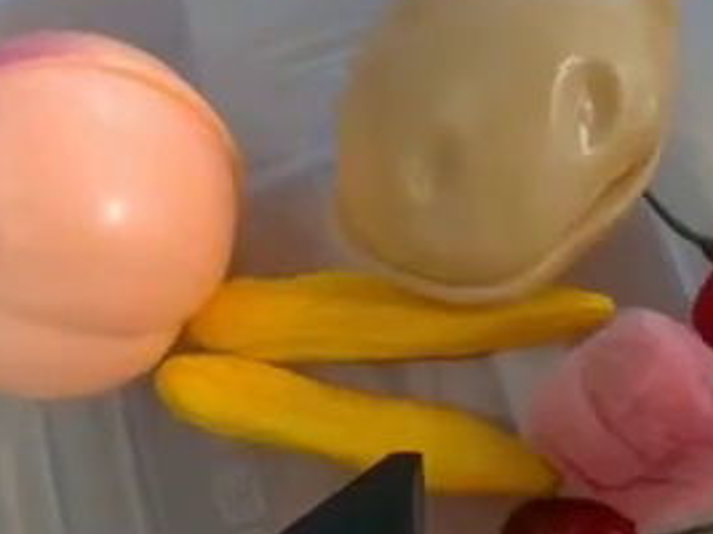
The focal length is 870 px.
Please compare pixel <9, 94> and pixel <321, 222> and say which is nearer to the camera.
pixel <9, 94>

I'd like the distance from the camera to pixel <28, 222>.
approx. 12.0 centimeters

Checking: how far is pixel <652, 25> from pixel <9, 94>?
approx. 8.2 centimeters

